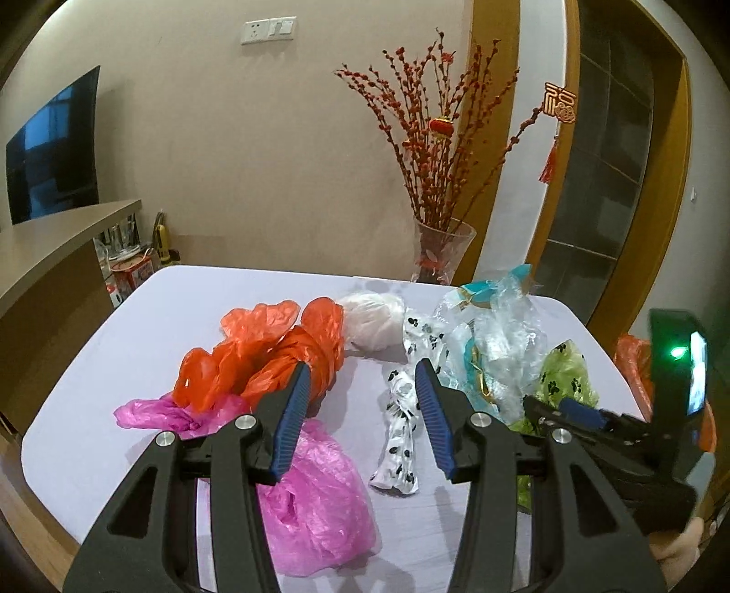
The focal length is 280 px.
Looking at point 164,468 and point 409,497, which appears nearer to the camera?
point 164,468

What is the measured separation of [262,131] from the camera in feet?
2.328

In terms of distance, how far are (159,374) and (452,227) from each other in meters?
0.593

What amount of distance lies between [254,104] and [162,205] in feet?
1.679

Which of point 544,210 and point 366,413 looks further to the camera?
point 544,210

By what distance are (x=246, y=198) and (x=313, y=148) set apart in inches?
10.81

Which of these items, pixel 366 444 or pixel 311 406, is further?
pixel 311 406

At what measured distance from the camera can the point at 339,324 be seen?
244 millimetres

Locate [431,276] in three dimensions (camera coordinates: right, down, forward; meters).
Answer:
(0.148, -0.043, 0.604)

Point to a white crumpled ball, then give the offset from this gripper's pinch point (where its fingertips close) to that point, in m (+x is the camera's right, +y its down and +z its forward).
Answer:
(371, 320), offset (0.007, -0.012, 0.128)

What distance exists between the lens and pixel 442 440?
0.249 feet

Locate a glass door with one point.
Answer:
[606,191]

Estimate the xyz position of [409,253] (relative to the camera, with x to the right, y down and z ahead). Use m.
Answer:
(0.153, -0.144, 0.937)

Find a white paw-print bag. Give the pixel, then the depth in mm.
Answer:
(402, 428), 184 mm

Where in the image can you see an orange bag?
[273, 355]

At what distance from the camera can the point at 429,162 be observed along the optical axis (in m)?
0.456

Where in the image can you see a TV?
(54, 150)

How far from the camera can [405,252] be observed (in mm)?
937

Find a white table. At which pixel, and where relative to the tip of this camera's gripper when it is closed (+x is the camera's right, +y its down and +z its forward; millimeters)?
[137, 346], offset (-248, 20, 101)

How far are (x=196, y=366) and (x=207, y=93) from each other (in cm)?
92.3

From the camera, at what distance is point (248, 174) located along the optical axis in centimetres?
78.4

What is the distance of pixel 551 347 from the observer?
1.018ft

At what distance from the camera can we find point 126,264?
0.694m
